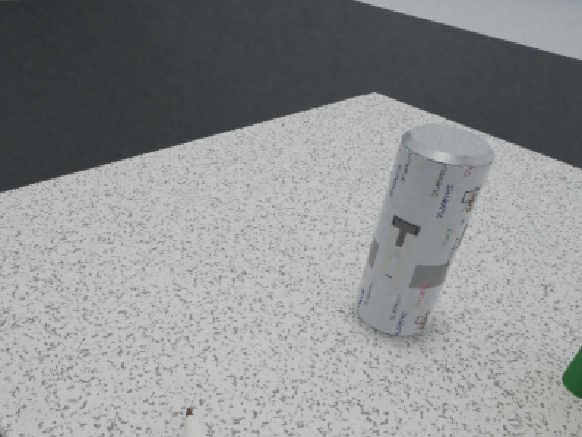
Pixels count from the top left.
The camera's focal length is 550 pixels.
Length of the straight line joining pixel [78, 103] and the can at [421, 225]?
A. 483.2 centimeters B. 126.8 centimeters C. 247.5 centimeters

C

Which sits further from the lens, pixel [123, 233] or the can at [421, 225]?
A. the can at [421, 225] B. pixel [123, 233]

B

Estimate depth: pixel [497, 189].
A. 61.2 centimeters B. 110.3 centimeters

A

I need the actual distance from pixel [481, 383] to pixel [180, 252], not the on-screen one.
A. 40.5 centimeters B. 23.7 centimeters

B

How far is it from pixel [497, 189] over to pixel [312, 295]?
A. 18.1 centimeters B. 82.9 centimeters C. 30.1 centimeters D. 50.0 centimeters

C

